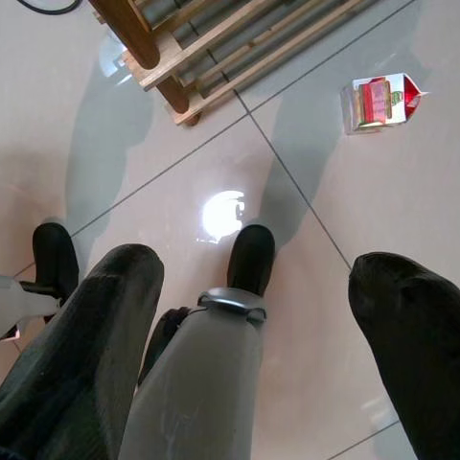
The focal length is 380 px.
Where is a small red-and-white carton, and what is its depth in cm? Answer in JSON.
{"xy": [378, 103], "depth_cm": 54.6}
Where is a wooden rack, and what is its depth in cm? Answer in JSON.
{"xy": [156, 59], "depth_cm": 37.0}
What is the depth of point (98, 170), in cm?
66.4
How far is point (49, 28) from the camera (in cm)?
64.4
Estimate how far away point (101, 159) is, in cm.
66.2
